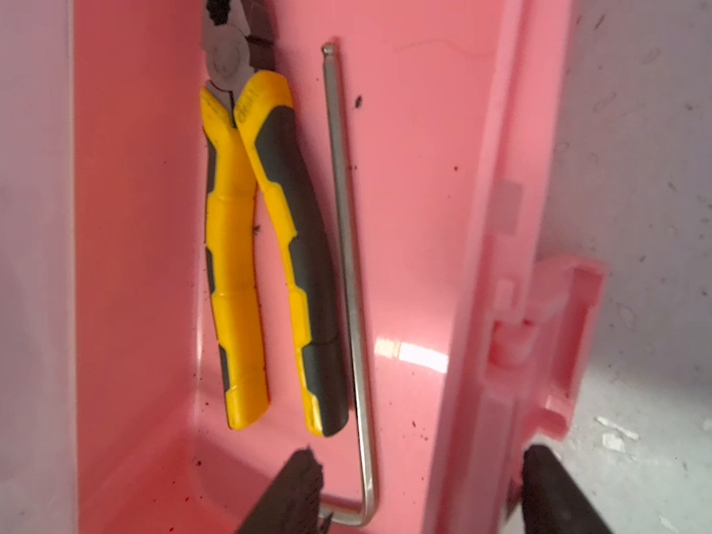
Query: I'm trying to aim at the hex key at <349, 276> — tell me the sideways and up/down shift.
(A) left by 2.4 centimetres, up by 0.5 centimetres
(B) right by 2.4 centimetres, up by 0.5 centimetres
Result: (A)
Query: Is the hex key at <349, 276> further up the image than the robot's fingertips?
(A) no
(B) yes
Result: (B)
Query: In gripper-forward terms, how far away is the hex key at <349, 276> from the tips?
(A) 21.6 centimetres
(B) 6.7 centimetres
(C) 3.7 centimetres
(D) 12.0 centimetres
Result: (B)
